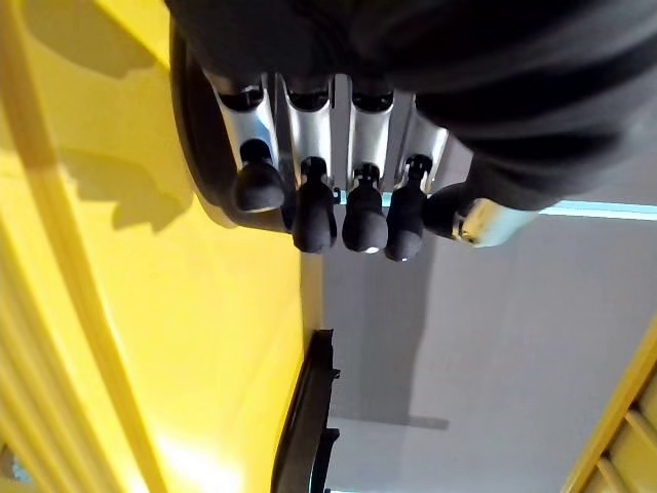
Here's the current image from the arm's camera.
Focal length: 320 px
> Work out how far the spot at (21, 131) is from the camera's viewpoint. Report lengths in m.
0.084 m
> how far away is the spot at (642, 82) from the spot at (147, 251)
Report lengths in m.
0.155 m
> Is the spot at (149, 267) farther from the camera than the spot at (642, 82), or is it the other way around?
the spot at (149, 267)
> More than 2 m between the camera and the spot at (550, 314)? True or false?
false
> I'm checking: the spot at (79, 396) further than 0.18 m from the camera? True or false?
false
